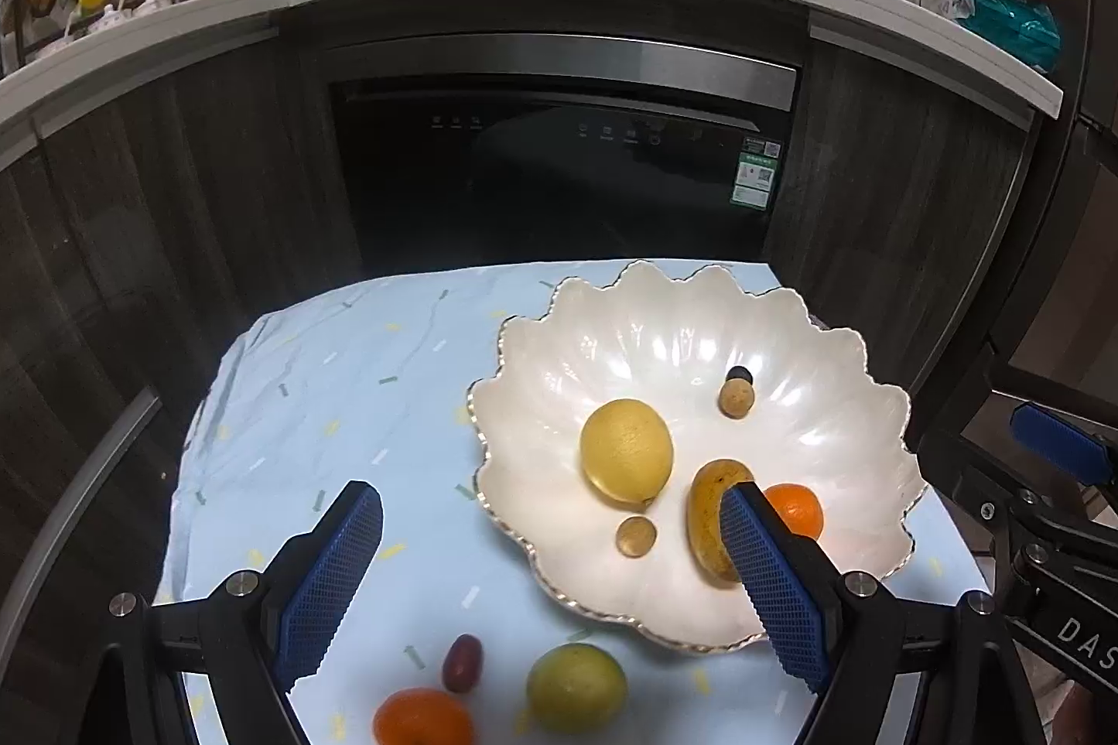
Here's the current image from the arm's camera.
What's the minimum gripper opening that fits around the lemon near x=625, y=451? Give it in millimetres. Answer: 58 millimetres.
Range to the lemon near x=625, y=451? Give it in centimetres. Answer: 25.1 centimetres.
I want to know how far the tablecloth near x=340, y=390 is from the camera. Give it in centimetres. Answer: 34.3 centimetres.
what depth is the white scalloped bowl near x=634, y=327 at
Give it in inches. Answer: 13.8 inches.
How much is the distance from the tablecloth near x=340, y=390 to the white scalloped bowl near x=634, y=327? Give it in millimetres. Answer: 230 millimetres.
